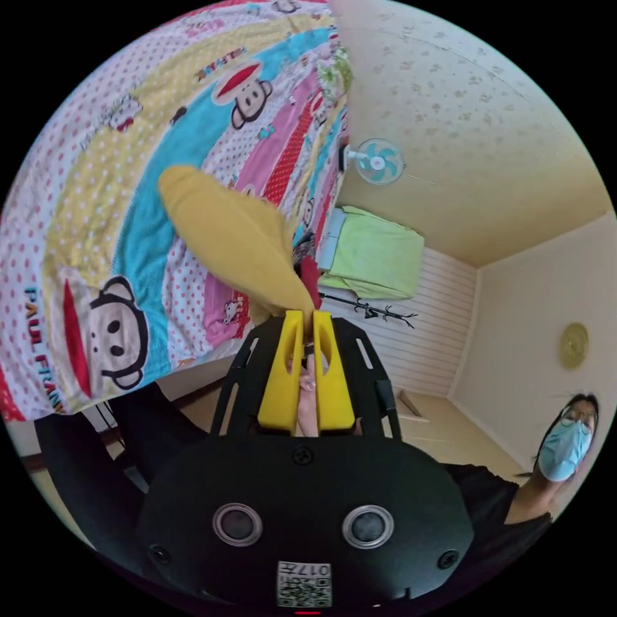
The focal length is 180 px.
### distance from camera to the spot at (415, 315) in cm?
It's roughly 221 cm from the lens.

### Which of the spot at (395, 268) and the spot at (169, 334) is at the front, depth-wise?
Pretty sure it's the spot at (169, 334).

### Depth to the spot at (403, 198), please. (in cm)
The depth is 143 cm.

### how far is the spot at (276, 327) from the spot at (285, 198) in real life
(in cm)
Somewhere around 56 cm.

